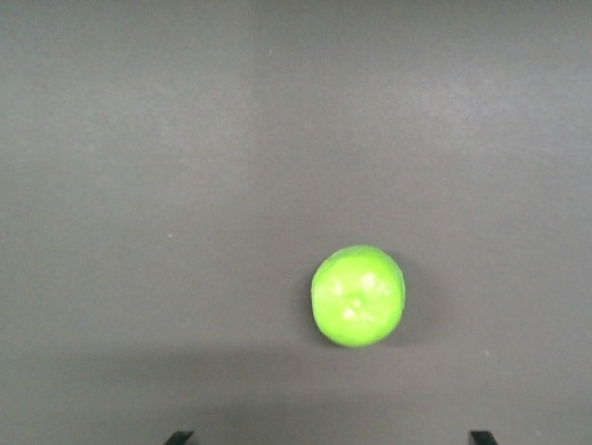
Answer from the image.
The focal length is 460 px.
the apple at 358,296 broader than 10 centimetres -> Nope
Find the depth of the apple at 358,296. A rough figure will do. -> About 13 inches
